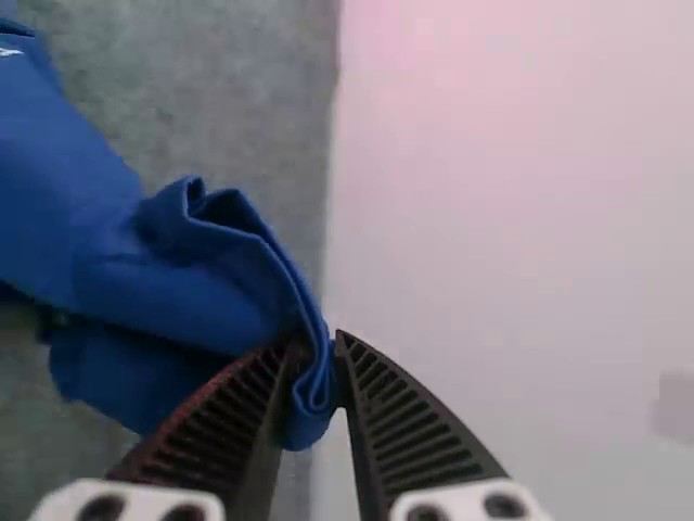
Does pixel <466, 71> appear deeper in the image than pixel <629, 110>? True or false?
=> True.
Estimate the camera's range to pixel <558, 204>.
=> 17.3 inches.
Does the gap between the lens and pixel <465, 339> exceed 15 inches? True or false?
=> True.
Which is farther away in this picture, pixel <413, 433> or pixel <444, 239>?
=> Pixel <444, 239>.
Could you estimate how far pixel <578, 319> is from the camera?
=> 16.9 inches.
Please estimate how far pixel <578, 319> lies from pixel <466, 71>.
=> 10.4 inches.
